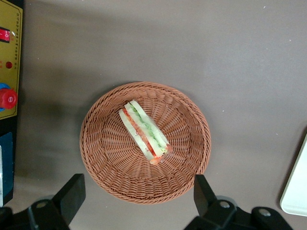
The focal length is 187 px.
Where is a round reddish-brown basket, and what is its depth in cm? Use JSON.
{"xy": [105, 158], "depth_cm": 46.8}
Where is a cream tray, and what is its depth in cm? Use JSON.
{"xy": [295, 191], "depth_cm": 49.2}
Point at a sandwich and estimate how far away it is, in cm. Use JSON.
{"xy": [144, 130], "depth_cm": 36.4}
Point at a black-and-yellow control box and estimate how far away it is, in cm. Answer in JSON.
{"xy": [8, 57], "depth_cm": 37.1}
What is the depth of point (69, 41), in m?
0.410
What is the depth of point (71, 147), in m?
0.472
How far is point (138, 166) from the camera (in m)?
0.470
